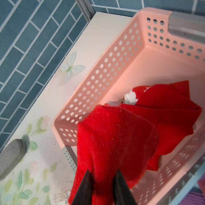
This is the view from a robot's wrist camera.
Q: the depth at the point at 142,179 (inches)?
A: 8.4 inches from the camera.
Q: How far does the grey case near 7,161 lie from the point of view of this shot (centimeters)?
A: The camera is 34.9 centimeters from the grey case near 7,161.
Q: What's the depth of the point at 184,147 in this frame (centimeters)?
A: It's about 19.5 centimeters away.
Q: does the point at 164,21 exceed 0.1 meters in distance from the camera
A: Yes.
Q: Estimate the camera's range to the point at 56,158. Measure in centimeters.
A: 31.2 centimeters or so.
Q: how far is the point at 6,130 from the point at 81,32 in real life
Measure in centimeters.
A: Somewhere around 50.3 centimeters.
